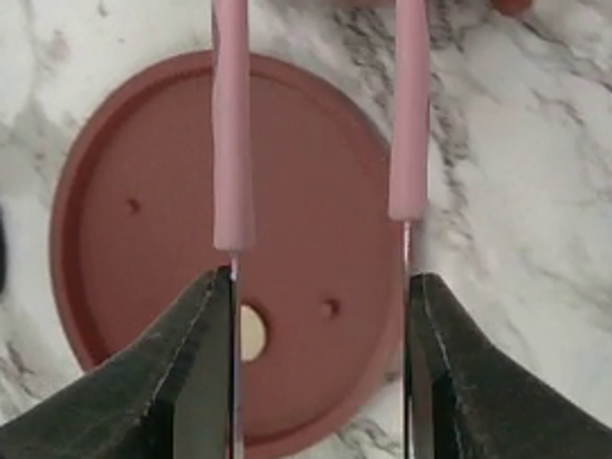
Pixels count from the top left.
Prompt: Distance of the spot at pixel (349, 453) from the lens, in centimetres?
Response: 32.0 cm

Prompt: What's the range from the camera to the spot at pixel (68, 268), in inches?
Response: 13.6 in

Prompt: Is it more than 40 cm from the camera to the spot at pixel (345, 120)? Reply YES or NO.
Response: NO

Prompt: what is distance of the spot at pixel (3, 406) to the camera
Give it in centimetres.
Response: 38.6 cm

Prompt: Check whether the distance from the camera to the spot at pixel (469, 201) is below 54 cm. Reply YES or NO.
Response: YES

